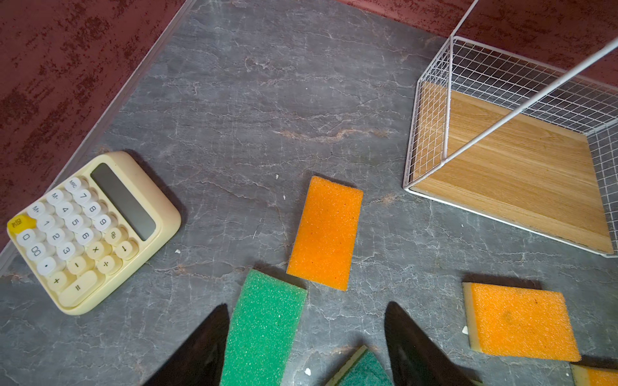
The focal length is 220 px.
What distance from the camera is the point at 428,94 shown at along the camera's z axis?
0.345 meters

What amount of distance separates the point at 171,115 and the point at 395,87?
13.97 inches

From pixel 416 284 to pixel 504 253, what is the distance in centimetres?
13.8

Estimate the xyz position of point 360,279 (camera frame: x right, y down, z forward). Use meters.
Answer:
(0.065, 0.100, 0.266)

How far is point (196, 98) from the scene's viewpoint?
32.2 centimetres

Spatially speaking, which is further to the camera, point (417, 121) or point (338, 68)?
point (338, 68)

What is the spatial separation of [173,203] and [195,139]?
8.7 centimetres

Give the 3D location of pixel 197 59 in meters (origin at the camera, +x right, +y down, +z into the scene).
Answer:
(-0.173, -0.197, 0.345)

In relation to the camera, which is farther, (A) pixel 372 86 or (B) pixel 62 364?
(A) pixel 372 86

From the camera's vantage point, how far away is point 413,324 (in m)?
0.079

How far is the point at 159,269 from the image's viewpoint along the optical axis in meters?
0.246

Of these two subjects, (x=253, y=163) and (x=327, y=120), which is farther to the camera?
(x=327, y=120)

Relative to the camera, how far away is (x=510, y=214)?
29.9 centimetres

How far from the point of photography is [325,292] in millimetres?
257

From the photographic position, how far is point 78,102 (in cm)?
30.8

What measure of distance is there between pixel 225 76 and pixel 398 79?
28.8cm

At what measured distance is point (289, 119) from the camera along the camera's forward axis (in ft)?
1.075

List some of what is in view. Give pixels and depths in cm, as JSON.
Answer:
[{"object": "green sponge", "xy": [264, 324], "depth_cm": 22.2}]
